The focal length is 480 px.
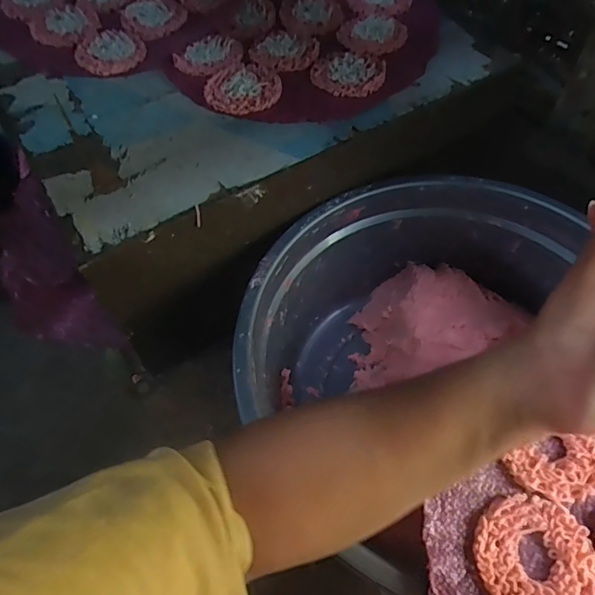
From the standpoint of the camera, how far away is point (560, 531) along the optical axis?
33.8cm

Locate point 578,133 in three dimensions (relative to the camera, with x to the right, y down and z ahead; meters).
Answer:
(0.344, -0.200, 0.592)

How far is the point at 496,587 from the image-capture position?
0.321 metres

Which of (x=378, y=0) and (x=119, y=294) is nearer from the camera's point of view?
(x=119, y=294)

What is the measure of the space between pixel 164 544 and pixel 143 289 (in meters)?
0.300

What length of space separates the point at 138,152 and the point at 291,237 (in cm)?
17.1

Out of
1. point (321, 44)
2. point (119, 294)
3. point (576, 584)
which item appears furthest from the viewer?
point (321, 44)

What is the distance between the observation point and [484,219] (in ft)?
1.821

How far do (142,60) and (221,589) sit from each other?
536 mm

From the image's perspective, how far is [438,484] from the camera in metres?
0.258

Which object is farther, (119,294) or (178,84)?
(178,84)

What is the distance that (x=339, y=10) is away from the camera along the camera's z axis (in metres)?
0.593

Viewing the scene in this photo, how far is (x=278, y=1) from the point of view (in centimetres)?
59.6

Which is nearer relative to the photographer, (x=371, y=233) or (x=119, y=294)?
(x=119, y=294)

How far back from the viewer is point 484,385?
0.858 feet

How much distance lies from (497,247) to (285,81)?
0.308 m

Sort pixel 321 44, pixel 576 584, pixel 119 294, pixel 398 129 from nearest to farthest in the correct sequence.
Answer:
pixel 576 584 < pixel 119 294 < pixel 398 129 < pixel 321 44

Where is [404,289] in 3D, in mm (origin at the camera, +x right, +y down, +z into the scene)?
(132, -10, 602)

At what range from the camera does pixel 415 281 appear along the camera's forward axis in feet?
1.966

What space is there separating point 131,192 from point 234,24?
10.58 inches

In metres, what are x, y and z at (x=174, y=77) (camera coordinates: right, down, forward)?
(-0.134, -0.239, 0.526)

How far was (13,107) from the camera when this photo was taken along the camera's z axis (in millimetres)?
491

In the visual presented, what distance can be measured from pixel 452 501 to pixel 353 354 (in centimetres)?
27.6
